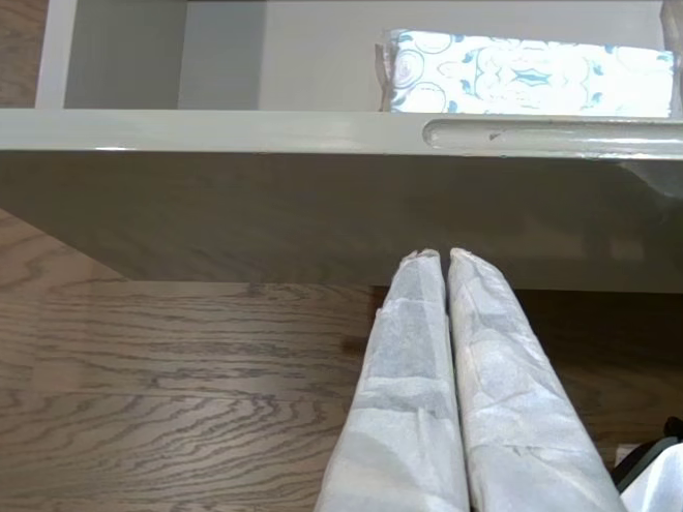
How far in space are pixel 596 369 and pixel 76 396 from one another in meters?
0.660

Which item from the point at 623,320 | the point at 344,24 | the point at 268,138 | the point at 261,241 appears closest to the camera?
the point at 268,138

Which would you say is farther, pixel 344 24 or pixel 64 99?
pixel 344 24

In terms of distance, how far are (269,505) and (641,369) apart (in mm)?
489

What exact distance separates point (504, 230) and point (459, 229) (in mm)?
23

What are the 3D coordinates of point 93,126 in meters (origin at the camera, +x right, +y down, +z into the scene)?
(-0.101, -0.052, 0.289)

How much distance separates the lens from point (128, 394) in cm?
86.7

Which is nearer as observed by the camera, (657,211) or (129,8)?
(657,211)

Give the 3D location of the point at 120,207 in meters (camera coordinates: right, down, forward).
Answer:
(-0.109, -0.024, 0.348)

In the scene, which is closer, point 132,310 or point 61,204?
point 61,204

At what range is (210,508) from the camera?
0.816 m

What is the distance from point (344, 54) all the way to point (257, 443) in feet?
1.655

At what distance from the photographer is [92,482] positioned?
84.0 cm

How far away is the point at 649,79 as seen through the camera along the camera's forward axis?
0.459 meters

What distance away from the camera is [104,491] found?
0.835m

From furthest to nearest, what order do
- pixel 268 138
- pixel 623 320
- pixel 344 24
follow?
pixel 623 320 → pixel 344 24 → pixel 268 138

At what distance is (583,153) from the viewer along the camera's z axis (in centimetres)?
26.4

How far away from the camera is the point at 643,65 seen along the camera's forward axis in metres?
0.463

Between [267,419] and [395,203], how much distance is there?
581 mm

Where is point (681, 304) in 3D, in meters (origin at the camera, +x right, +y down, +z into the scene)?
(0.433, 0.062, 0.824)

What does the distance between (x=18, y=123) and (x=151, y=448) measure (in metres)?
0.633

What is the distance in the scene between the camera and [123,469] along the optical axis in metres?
0.840

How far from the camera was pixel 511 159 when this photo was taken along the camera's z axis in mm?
271
